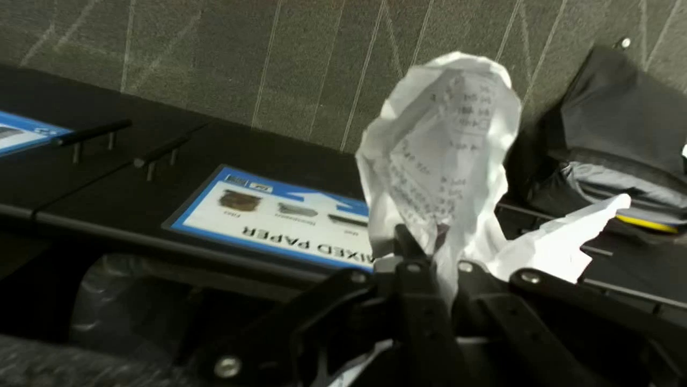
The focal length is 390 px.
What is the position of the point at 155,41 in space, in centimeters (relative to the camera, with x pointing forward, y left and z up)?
(89.4, 43.0, 35.1)

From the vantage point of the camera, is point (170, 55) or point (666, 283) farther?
point (170, 55)

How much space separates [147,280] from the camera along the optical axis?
37.5cm

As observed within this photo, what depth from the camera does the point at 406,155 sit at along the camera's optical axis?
154 mm

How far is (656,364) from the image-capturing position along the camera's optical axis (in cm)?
8.8

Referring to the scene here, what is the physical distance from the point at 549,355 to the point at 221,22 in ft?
3.185

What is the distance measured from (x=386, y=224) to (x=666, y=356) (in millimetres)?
93

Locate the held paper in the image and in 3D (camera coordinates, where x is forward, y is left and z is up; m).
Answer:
(456, 129), at (0.143, -0.040, 0.024)

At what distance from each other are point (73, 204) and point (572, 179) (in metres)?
0.861

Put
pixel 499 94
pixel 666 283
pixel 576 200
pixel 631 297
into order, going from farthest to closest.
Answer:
pixel 576 200, pixel 666 283, pixel 631 297, pixel 499 94

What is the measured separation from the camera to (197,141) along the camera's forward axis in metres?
0.654

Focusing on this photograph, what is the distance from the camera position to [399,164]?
155mm

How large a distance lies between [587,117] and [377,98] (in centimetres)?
50.1

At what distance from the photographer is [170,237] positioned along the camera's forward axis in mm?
340

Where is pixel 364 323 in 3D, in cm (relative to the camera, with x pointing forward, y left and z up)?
(11.3, -0.5, -3.7)

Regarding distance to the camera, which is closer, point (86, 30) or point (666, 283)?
point (666, 283)

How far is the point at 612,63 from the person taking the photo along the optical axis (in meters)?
0.969

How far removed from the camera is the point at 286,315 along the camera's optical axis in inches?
3.88
